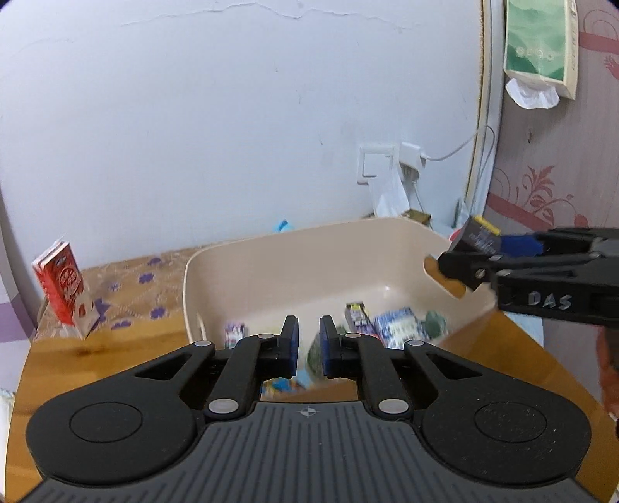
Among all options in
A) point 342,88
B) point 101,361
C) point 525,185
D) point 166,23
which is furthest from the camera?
point 525,185

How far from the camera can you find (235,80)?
42.5 cm

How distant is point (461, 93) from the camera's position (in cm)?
59.1

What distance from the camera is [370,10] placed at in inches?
16.61

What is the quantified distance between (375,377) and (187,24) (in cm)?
54.3

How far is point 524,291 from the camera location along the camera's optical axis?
0.10 m

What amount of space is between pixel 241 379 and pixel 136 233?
1.730 feet

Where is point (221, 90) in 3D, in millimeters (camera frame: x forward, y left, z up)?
(426, 150, 278)

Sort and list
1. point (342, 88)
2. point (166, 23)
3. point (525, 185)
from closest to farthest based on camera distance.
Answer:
1. point (166, 23)
2. point (342, 88)
3. point (525, 185)

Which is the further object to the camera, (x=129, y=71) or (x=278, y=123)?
(x=278, y=123)

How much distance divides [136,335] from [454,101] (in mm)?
829

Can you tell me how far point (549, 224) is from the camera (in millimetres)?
533

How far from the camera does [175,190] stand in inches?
18.97

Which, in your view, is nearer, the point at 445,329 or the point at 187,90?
the point at 445,329

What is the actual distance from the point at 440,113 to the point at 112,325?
80.0 centimetres

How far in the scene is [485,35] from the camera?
50.6 centimetres

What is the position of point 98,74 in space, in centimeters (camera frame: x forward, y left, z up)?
(31.8, 35.7, 30.1)

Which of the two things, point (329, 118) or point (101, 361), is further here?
point (329, 118)

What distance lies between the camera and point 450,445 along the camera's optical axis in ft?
0.14

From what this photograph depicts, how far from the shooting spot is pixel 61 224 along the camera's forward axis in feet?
1.34

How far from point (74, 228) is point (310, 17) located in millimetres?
600

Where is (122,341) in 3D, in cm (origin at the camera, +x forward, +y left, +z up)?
(31.5, 25.0, -12.0)

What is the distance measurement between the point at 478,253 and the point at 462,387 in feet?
0.40
